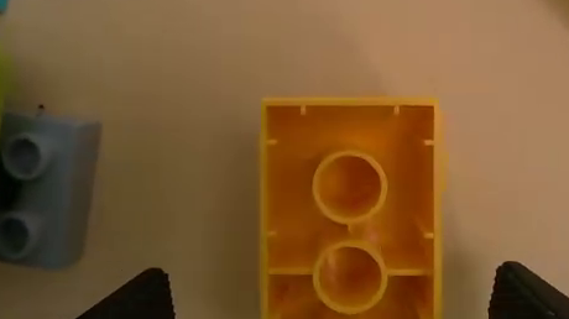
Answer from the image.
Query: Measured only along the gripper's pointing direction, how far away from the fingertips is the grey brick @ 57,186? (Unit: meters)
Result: 0.017 m.
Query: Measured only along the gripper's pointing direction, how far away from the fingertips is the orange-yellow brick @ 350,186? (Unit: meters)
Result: 0.006 m.
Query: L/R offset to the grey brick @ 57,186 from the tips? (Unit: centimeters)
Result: 6.0 cm left.
